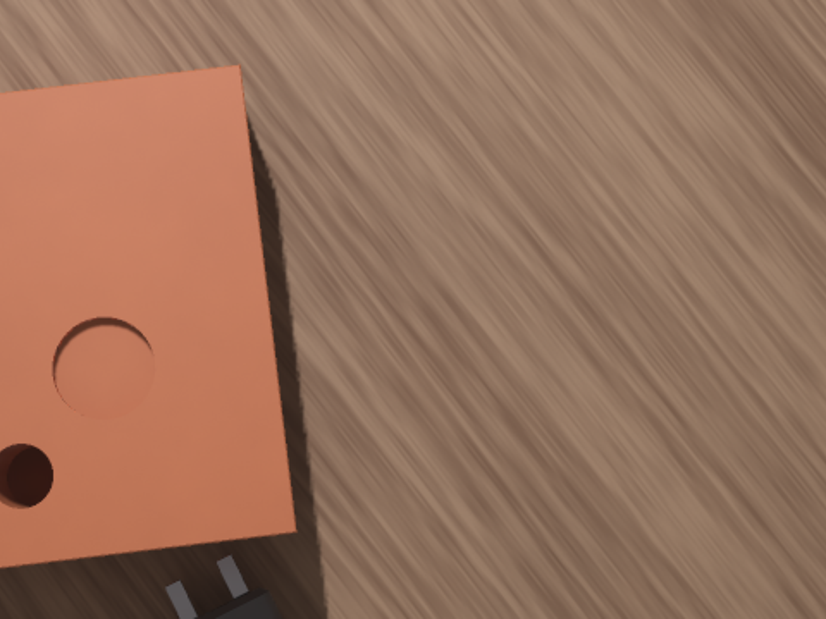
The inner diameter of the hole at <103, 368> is 0.037m.
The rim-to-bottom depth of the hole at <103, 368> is 0.004m.
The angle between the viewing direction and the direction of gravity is 7 deg.
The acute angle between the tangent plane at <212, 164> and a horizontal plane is 0 deg.
